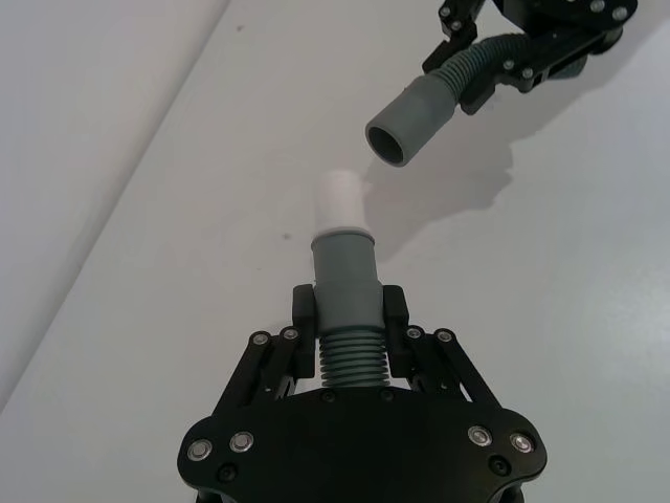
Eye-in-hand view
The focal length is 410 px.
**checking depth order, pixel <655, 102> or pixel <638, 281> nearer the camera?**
pixel <638, 281>

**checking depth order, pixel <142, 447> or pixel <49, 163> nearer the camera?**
pixel <142, 447>

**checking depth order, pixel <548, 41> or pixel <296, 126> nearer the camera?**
pixel <548, 41>

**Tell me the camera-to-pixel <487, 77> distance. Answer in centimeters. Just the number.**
19.0

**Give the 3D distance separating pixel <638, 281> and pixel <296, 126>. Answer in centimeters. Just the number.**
26.7

